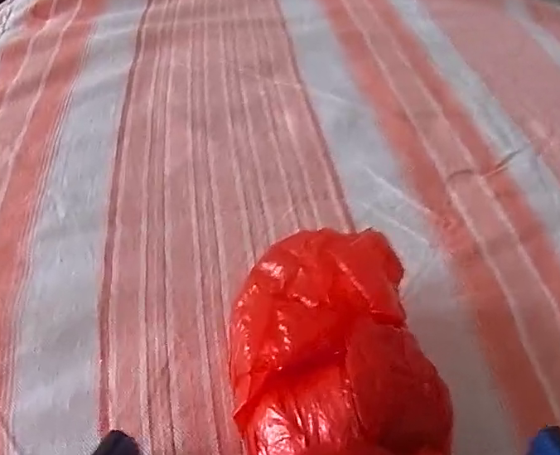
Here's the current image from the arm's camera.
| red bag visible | Yes. |
